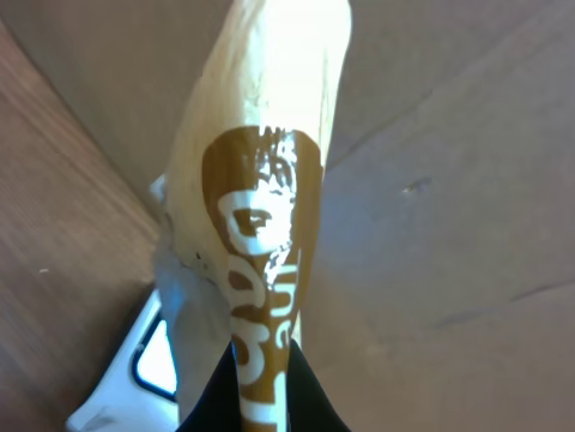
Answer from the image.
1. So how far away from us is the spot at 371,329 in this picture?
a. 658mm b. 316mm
b. 316mm
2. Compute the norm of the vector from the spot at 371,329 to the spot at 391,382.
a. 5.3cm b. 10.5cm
a. 5.3cm
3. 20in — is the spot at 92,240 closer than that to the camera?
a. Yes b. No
a. Yes
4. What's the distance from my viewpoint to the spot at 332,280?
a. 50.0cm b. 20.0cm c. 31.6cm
c. 31.6cm
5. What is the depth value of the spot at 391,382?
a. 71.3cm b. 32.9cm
b. 32.9cm
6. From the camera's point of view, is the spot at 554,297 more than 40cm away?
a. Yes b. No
b. No
